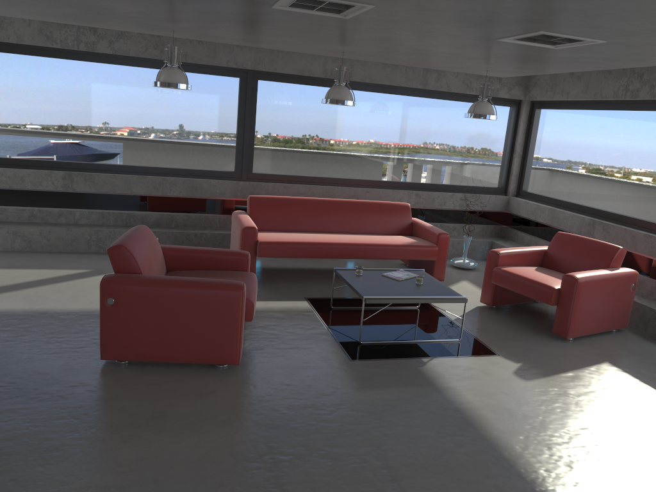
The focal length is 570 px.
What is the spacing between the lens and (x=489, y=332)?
5.62m

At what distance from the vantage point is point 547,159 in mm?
8463

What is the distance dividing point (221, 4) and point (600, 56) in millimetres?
3196

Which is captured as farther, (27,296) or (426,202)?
(426,202)

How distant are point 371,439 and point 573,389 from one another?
194cm

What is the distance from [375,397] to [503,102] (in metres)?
6.16

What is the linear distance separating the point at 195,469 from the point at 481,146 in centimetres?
712

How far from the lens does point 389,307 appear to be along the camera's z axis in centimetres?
609

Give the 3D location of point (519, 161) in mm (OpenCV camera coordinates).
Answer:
(3020, -1336, 8941)

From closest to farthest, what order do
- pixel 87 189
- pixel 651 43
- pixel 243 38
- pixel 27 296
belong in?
1. pixel 651 43
2. pixel 27 296
3. pixel 243 38
4. pixel 87 189

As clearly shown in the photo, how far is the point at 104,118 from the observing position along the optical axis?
7313 mm

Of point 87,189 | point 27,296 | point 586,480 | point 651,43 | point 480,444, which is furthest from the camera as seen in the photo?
point 87,189

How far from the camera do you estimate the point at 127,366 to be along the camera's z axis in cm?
421

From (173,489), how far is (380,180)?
620cm

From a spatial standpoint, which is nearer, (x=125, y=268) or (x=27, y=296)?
(x=125, y=268)

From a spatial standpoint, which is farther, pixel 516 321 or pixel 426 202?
pixel 426 202

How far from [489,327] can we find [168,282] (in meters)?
3.31

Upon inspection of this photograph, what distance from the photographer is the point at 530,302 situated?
22.2 feet

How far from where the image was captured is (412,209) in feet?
28.3

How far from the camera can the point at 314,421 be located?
369 centimetres

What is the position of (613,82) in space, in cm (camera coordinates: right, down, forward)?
(352, -202, 700)

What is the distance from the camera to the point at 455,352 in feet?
16.6

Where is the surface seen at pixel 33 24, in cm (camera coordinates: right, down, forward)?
(-349, -262, 673)
